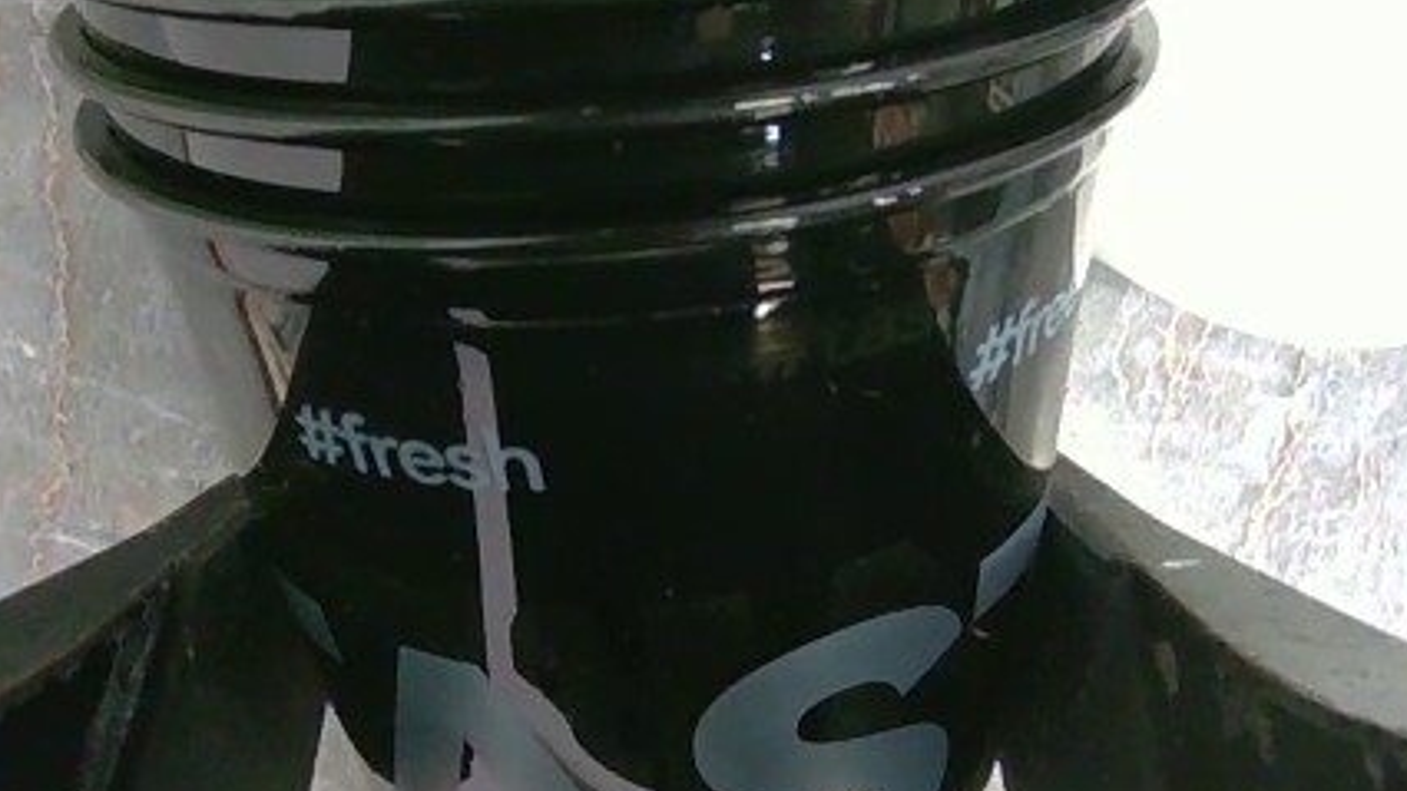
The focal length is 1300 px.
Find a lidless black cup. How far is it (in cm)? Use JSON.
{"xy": [508, 150], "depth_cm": 7.6}
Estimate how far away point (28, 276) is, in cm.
18.0
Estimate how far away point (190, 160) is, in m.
0.086
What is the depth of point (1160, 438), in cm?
18.3
